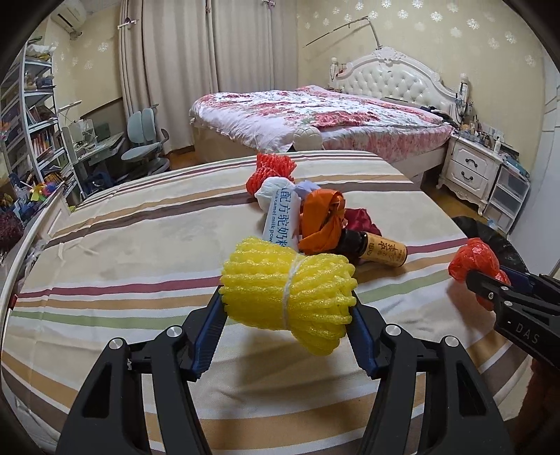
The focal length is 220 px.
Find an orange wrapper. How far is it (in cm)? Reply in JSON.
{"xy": [321, 218], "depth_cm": 17.5}
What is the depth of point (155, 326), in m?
0.15
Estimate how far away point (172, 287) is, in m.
0.18
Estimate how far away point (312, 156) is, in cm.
42.3
